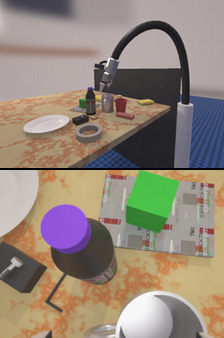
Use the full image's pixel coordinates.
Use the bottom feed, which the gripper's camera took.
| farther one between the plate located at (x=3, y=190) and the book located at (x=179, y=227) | The plate. |
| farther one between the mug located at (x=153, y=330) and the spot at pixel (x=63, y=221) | The mug located at (x=153, y=330). |
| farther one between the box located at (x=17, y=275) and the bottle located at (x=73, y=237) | The box. |
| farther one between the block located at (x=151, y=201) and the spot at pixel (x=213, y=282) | The spot at pixel (x=213, y=282). |
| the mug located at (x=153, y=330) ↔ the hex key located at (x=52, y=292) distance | 15.0cm. |
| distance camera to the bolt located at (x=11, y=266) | 23.6cm. |
